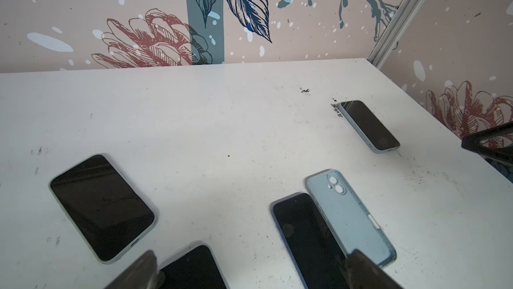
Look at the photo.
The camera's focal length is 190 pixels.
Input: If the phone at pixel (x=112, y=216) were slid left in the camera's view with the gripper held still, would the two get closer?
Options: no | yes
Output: no
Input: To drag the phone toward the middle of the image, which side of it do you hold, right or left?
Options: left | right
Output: right
